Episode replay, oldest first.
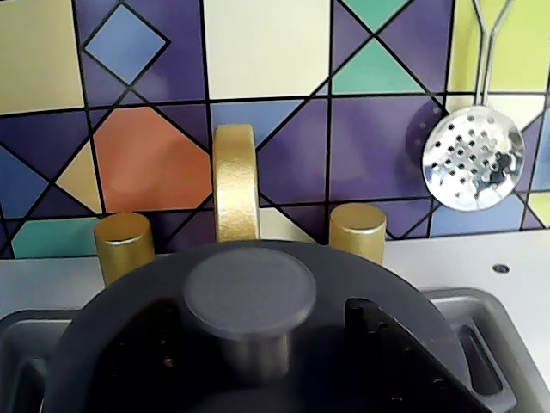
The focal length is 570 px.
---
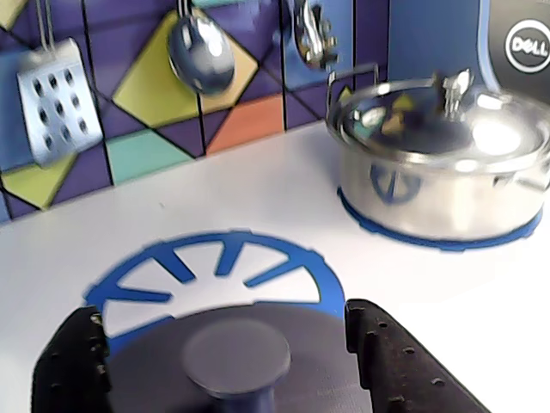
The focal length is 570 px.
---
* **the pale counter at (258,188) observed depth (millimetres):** 291
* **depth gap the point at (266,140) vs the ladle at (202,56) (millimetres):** 75
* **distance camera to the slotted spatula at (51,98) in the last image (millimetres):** 253
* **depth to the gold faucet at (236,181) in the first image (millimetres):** 204
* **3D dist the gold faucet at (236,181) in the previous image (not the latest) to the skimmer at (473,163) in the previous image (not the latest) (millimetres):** 127
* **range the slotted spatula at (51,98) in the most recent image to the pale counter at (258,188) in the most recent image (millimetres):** 109
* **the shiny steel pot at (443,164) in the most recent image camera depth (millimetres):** 218
